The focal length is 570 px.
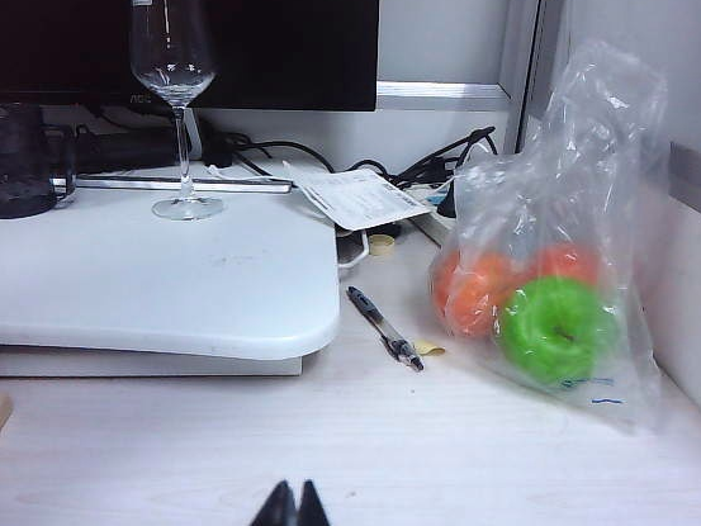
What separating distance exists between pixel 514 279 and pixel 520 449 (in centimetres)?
12.0

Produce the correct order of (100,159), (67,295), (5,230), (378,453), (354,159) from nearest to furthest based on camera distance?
1. (378,453)
2. (67,295)
3. (5,230)
4. (100,159)
5. (354,159)

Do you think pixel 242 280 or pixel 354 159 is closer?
pixel 242 280

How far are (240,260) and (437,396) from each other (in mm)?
200

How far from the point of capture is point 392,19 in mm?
766

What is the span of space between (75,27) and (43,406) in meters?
0.435

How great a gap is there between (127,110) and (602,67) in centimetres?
58.3

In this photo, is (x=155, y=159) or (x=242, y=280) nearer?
(x=242, y=280)

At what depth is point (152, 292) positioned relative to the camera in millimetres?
439

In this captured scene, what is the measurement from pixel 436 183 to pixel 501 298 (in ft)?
1.256

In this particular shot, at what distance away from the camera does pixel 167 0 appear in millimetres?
513

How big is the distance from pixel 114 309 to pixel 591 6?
556 mm

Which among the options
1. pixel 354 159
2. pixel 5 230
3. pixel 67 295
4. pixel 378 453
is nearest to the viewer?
pixel 378 453

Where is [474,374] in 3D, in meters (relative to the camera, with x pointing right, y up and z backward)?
(0.098, -0.088, -0.453)

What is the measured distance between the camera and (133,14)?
52.6cm

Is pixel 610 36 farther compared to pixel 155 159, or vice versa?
pixel 155 159

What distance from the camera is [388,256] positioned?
0.652 m

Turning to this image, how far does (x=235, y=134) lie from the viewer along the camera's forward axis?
0.780 meters

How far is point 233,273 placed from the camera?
0.473 meters

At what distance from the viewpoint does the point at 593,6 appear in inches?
23.79

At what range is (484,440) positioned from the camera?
0.385 m

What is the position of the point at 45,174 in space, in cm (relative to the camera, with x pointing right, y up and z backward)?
(-30.2, 8.8, -57.3)

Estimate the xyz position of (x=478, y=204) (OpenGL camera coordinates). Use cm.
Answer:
(9.4, 4.3, -42.4)
